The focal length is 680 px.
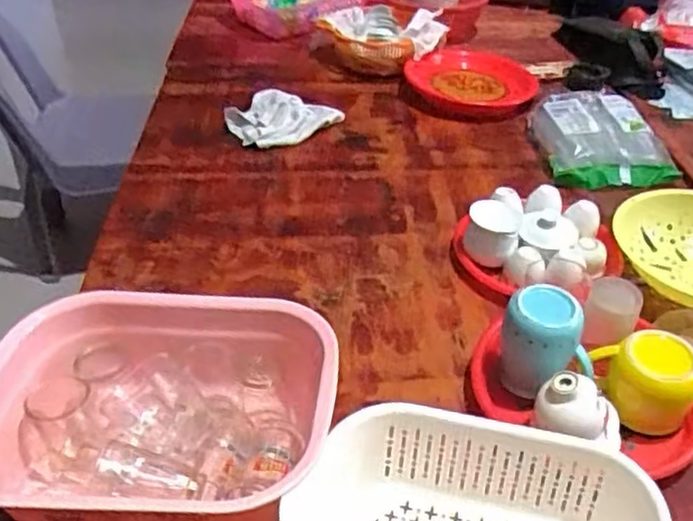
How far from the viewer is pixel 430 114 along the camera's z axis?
1273mm

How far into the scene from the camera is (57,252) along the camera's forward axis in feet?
5.324

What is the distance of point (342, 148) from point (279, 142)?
0.108 metres

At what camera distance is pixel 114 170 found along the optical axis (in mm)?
1536

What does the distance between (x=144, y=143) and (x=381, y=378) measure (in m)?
0.670

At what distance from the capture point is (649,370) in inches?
26.16

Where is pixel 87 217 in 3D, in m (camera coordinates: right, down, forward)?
(-0.560, -0.094, 1.578)

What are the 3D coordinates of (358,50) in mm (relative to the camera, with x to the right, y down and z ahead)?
(27, -424, 1386)

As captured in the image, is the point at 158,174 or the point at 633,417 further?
the point at 158,174

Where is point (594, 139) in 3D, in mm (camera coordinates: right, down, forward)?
(419, -205, 1106)

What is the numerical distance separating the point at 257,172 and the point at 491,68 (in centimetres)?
60.3

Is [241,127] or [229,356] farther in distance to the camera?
[241,127]

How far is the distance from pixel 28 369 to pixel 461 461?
409 mm

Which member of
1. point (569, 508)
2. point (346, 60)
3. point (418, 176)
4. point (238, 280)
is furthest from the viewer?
point (346, 60)

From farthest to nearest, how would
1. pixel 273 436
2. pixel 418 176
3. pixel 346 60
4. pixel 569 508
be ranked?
pixel 346 60 → pixel 418 176 → pixel 273 436 → pixel 569 508

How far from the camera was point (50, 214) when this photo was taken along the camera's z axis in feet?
5.246

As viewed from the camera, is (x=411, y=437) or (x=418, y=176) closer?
(x=411, y=437)

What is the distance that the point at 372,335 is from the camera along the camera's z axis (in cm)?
81.8

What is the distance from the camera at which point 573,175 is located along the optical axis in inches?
42.25

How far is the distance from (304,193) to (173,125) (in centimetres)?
33.5

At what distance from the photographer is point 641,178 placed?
1.063 metres

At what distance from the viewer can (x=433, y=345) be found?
799 mm

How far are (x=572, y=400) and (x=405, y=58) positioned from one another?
35.99 inches
